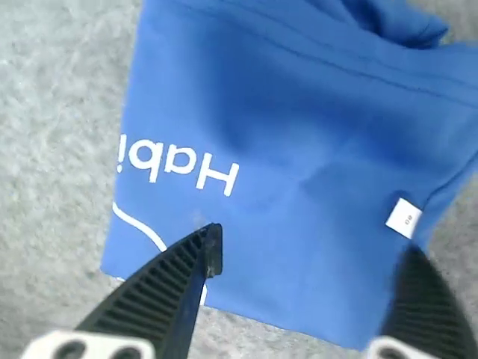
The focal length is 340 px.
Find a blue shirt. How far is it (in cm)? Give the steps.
Pixel: (299, 135)
Endpoints: (121, 132), (460, 187)
Size in pixels = √((460 − 121)² + (187 − 132)²) = 343 px
Actual size ≈ 17.3 cm
Depth = focal length × actual size / size in pixels = 340 × 17.3 / 343 = 17.1 cm
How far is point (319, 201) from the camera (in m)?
0.18
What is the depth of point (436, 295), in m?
0.09
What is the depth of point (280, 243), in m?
0.19
